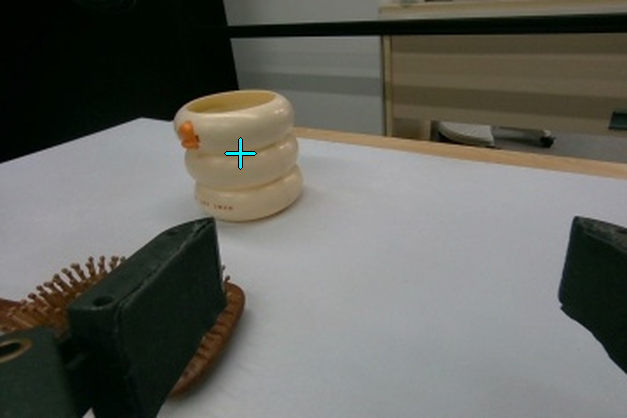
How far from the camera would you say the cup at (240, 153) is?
0.309 m
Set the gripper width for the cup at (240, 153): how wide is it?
0.096 m
